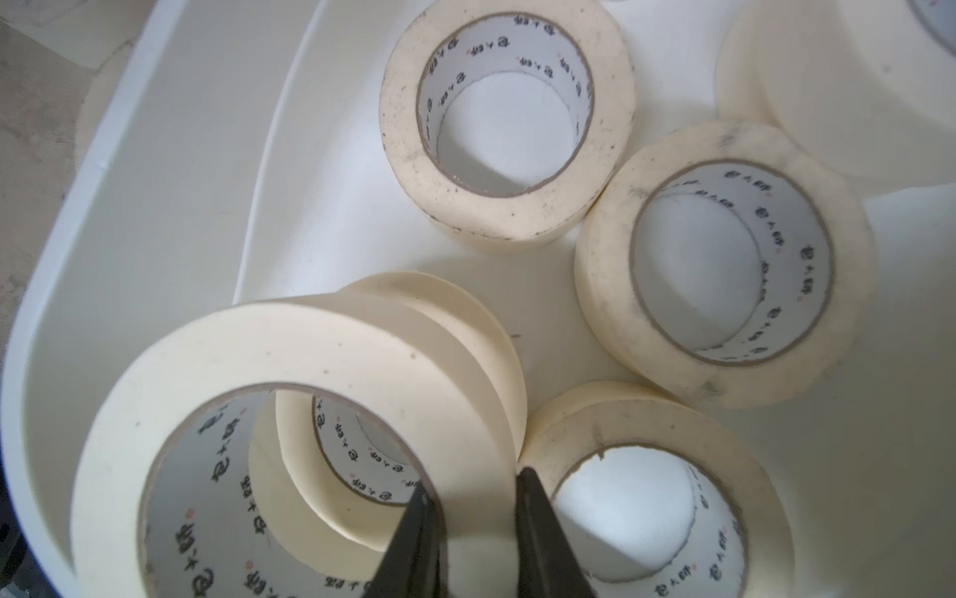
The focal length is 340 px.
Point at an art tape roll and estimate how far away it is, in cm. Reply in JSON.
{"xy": [555, 40], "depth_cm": 15.6}
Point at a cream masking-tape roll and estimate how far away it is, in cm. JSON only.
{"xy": [732, 559], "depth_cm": 13.8}
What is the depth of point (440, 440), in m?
0.077
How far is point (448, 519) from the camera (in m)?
0.078
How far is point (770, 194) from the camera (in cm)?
14.9
